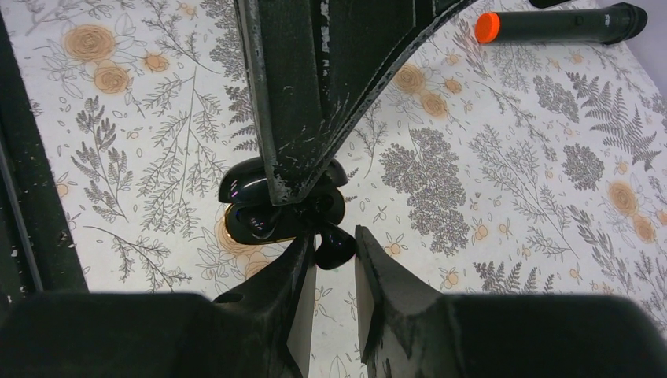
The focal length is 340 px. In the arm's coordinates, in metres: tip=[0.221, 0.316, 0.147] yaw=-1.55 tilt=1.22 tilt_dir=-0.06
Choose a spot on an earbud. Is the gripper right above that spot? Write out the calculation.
Earbud: pixel (258, 216)
Where the gripper would land: (334, 234)
Gap right in the picture ≈ -0.034 m
Gap up in the picture ≈ 0.005 m
Picture right, in the arm's axes = (cos(yaw), sin(yaw)) = (cos(-1.55), sin(-1.55)) = (0.021, -1.000)
Picture up, in the arm's axes = (-sin(yaw), cos(yaw)) = (1.000, 0.021)
Move = gap right × picture right + gap up × picture up = -0.034 × (0.021, -1.000) + 0.005 × (1.000, 0.021) = (0.004, 0.034) m
New position = tip + move = (0.221, 0.316) + (0.004, 0.034) = (0.225, 0.350) m
Length of the move = √(0.004² + 0.034²) = 0.034 m
Lined up (within 0.02 m)? 0.034 ≥ 0.02, so no
